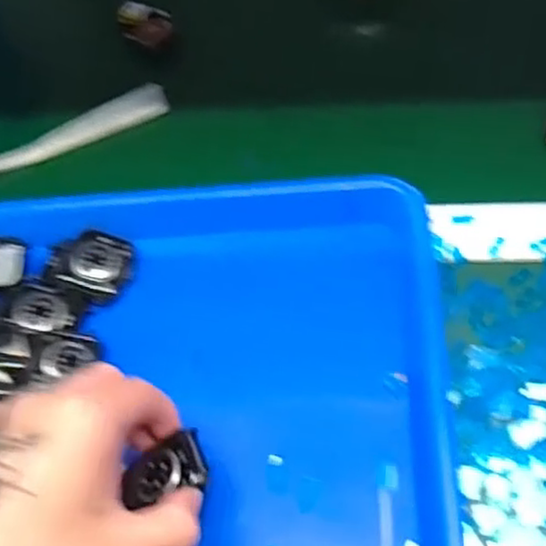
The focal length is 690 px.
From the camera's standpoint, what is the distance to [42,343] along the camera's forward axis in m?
0.393

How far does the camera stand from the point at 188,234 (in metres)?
0.437

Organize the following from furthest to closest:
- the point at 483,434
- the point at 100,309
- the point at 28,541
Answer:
1. the point at 100,309
2. the point at 483,434
3. the point at 28,541

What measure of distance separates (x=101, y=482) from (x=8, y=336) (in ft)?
0.485

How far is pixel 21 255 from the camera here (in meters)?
0.448

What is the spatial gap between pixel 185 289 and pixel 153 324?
0.028 m

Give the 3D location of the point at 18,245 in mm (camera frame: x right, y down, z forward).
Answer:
(-156, -16, 449)

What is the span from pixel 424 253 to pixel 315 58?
828mm

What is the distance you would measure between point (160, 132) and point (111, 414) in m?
0.675

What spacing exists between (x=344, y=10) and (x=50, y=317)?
0.837m

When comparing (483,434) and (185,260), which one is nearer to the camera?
(483,434)

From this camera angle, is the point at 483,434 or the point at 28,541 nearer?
the point at 28,541

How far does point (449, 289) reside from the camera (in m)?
0.395

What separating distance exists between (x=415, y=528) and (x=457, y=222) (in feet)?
0.619

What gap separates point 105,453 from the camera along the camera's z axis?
0.930 feet

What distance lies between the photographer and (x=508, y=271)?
0.397 metres

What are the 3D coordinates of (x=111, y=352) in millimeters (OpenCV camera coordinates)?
(-92, 47, 413)

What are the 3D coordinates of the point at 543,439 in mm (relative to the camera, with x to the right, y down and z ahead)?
(141, 87, 340)

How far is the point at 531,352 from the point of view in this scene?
1.201ft

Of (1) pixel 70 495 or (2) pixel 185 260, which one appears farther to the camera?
(2) pixel 185 260

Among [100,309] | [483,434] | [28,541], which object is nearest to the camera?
[28,541]

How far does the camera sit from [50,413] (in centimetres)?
28.1

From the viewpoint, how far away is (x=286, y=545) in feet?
1.111
